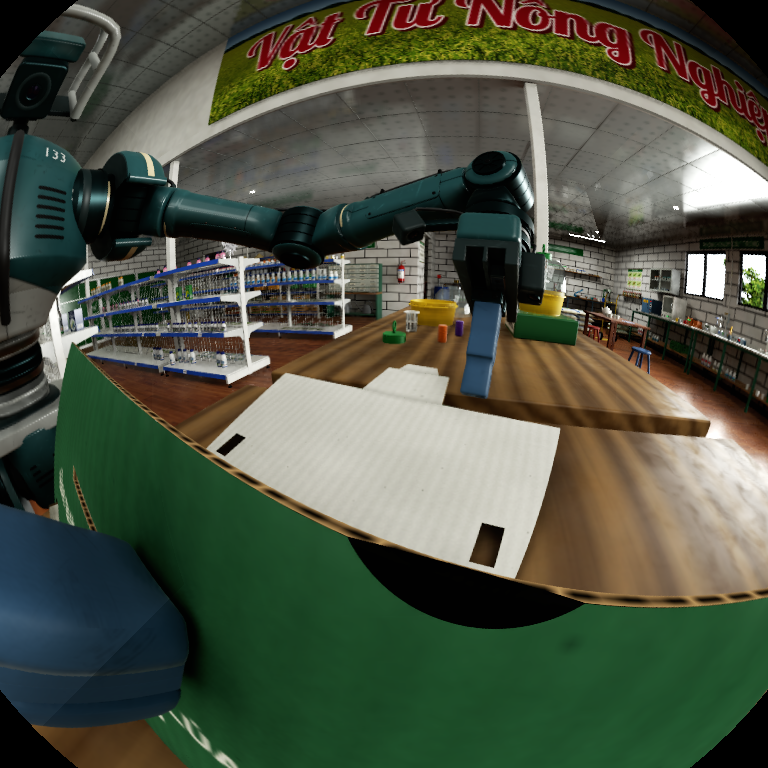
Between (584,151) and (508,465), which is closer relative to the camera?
(508,465)

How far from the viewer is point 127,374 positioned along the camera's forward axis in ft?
9.963

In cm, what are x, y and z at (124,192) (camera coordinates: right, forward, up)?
(-37.9, 24.6, 28.0)

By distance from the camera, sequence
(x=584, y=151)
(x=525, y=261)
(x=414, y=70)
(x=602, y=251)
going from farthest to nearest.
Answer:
1. (x=602, y=251)
2. (x=584, y=151)
3. (x=414, y=70)
4. (x=525, y=261)

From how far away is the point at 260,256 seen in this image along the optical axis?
270.82 inches

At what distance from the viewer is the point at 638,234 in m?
4.535

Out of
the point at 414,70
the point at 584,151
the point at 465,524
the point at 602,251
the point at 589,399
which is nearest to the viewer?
the point at 465,524

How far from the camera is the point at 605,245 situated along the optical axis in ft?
22.616

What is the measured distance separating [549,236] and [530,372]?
32.554 feet

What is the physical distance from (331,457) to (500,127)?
11.602 feet

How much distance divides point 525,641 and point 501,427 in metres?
0.201

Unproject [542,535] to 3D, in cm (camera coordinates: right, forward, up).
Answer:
(8.8, 13.3, -8.4)

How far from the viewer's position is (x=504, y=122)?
1.964 meters

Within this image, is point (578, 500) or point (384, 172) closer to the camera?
point (578, 500)

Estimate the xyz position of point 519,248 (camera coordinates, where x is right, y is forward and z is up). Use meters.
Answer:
(0.098, 0.183, 0.098)

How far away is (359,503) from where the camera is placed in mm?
156

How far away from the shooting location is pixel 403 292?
21.337 ft

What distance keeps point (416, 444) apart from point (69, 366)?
0.217m

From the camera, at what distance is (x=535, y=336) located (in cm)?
62.2

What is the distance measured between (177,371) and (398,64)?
3.774 metres

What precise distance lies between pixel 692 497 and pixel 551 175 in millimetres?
4798

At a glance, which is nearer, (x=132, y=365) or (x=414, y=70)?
(x=414, y=70)

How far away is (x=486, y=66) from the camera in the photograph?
1.248 meters
